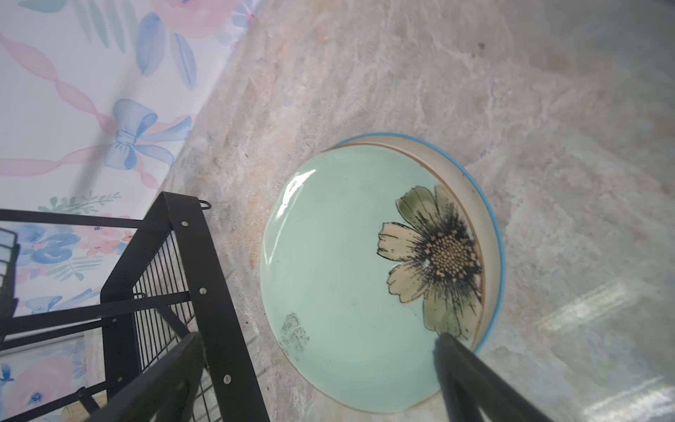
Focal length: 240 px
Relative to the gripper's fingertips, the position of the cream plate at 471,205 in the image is higher.
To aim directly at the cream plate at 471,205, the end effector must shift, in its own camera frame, up.
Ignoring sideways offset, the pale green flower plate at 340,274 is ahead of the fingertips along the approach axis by 11.8cm.
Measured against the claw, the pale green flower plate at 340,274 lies right.
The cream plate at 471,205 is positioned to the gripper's right.
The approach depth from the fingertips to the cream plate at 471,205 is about 8.2cm.
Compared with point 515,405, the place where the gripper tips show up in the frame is higher.
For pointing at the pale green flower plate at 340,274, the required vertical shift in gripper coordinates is down.
